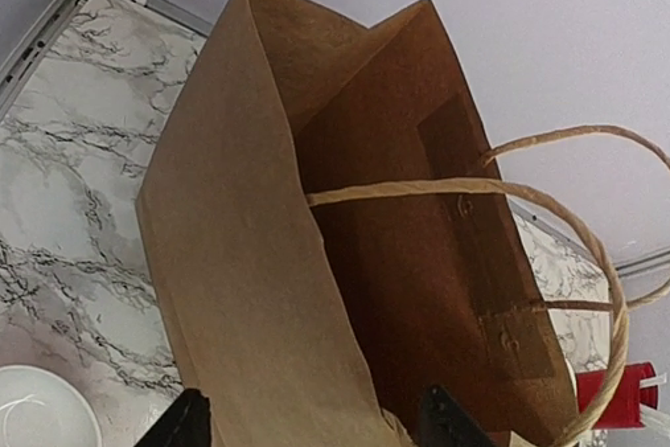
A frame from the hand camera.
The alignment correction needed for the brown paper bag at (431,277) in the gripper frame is 7cm to the right and 7cm down.
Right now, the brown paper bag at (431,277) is 17cm from the gripper tips.
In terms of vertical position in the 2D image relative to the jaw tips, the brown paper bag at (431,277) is further up.
